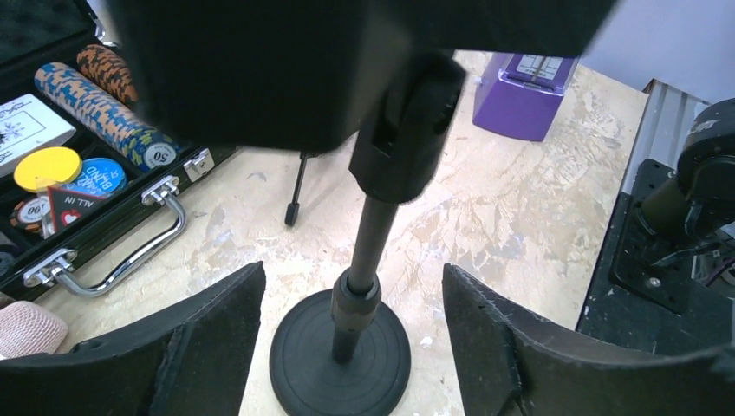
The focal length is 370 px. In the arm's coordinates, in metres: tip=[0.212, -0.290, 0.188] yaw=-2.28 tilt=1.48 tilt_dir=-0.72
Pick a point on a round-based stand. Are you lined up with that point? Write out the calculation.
Round-based stand: pixel (322, 386)
Spot straight below the gripper: (353, 272)
Offset right in the picture ≈ -0.013 m
Offset up in the picture ≈ -0.010 m
Picture right, in the arm's axes = (cos(yaw), sin(yaw)) = (cos(-2.28), sin(-2.28)) = (-0.651, -0.759)
Picture up, in the arm's axes = (-sin(yaw), cos(yaw)) = (0.759, -0.651)
Move = offset right · picture right + offset up · picture up = -0.013 · (-0.651, -0.759) + (-0.010) · (0.759, -0.651) = (0.001, 0.016) m
New position = tip + move = (0.212, -0.290) + (0.001, 0.016) = (0.213, -0.274) m
Distance to move = √(0.001² + 0.016²) = 0.016 m
Lined up (within 0.02 m)? 0.016 < 0.02, so yes
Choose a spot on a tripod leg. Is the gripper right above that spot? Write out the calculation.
Tripod leg: pixel (292, 211)
Spot straight below the gripper: (353, 272)
Offset right in the picture ≈ -0.052 m
Offset up in the picture ≈ 0.137 m
Picture right, in the arm's axes = (cos(yaw), sin(yaw)) = (cos(-2.28), sin(-2.28)) = (-0.651, -0.759)
Picture up, in the arm's axes = (-sin(yaw), cos(yaw)) = (0.759, -0.651)
Move = offset right · picture right + offset up · picture up = -0.052 · (-0.651, -0.759) + 0.137 · (0.759, -0.651) = (0.138, -0.050) m
New position = tip + move = (0.212, -0.290) + (0.138, -0.050) = (0.350, -0.340) m
Distance to move = √(0.138² + (-0.050)²) = 0.147 m
Lined up (within 0.02 m)? 0.147 ≥ 0.02, so no
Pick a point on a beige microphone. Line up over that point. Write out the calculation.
Beige microphone: pixel (34, 329)
Spot straight below the gripper: (353, 272)
Offset right in the picture ≈ -0.206 m
Offset up in the picture ≈ 0.016 m (measured in the arm's xy plane; from this camera angle, the point appears below the landing spot)
Picture right, in the arm's axes = (cos(yaw), sin(yaw)) = (cos(-2.28), sin(-2.28)) = (-0.651, -0.759)
Picture up, in the arm's axes = (-sin(yaw), cos(yaw)) = (0.759, -0.651)
Move = offset right · picture right + offset up · picture up = -0.206 · (-0.651, -0.759) + 0.016 · (0.759, -0.651) = (0.146, 0.146) m
New position = tip + move = (0.212, -0.290) + (0.146, 0.146) = (0.358, -0.144) m
Distance to move = √(0.146² + 0.146²) = 0.206 m
Lined up to begin with (within 0.02 m)? 0.206 ≥ 0.02, so no
